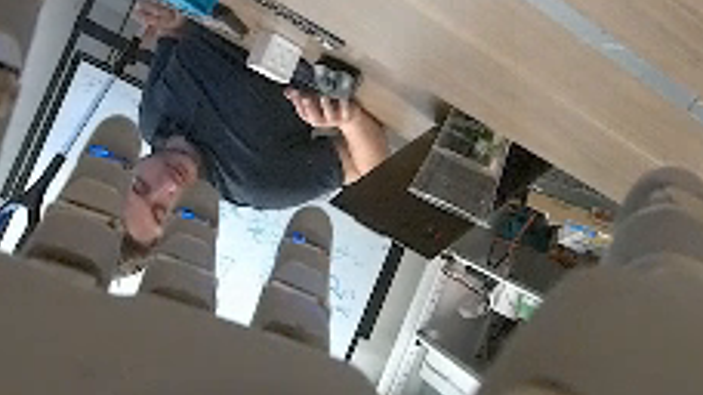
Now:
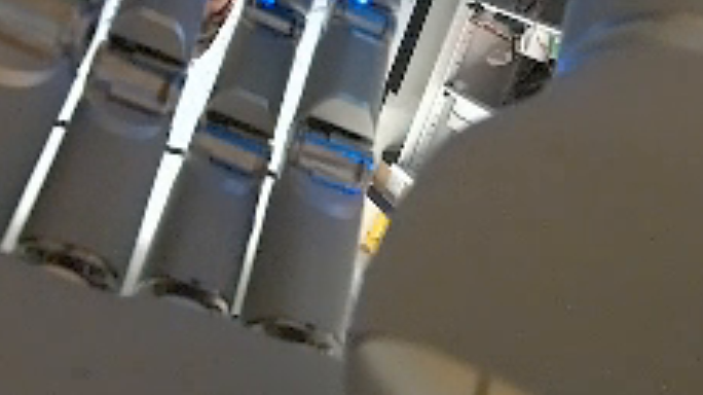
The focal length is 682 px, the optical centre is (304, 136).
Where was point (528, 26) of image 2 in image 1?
[498, 282]
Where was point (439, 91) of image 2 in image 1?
[411, 339]
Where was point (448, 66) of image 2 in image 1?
[420, 315]
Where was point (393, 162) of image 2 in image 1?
out of view
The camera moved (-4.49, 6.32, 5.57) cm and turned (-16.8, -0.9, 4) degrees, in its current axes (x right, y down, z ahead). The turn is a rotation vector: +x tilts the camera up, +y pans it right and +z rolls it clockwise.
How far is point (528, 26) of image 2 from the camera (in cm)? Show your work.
Same point in image 1: (498, 282)
Lens distortion: small, but non-square pixels can throw off triangulation
Depth: about 219.6 cm
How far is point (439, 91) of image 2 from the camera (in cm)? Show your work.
Same point in image 1: (411, 339)
Lens distortion: small, but non-square pixels can throw off triangulation
Depth: about 245.7 cm
